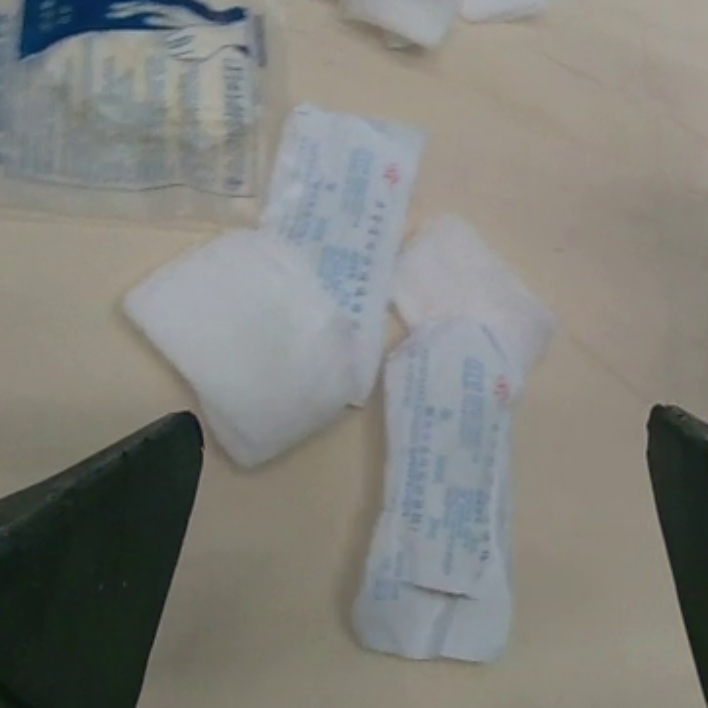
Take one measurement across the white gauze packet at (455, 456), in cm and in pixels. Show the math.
Actual size: about 14.8 cm
Edges: (429, 658), (483, 245)
Apparent size = sqrt((483 - 429)^2 + (658 - 245)^2) = 417 px
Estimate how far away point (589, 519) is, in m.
0.275
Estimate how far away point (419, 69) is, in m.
0.325
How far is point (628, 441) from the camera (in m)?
0.296
